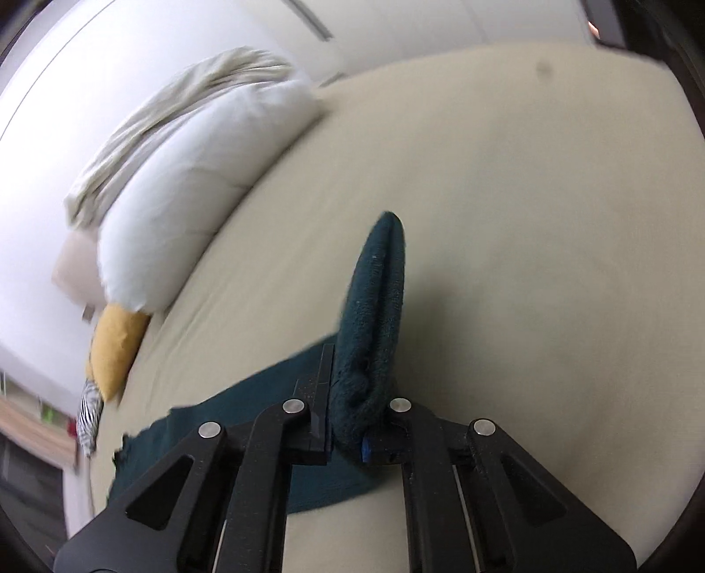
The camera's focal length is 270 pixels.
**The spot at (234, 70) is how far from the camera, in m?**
approx. 0.378 metres

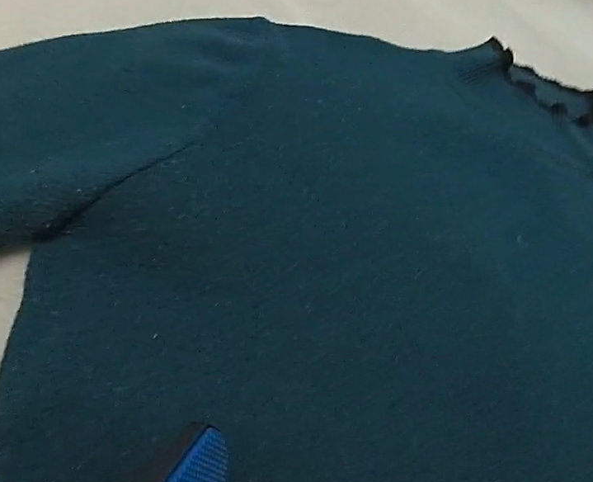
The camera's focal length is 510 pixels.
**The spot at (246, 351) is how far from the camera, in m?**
approx. 0.158 metres

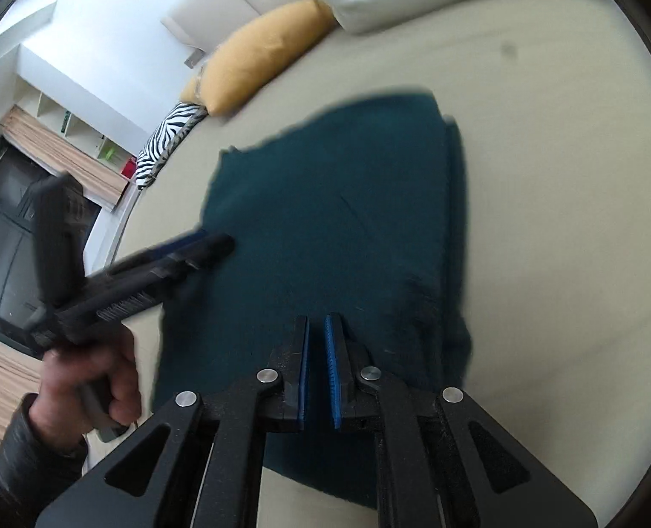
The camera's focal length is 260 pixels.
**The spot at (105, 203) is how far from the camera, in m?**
approx. 1.650 metres

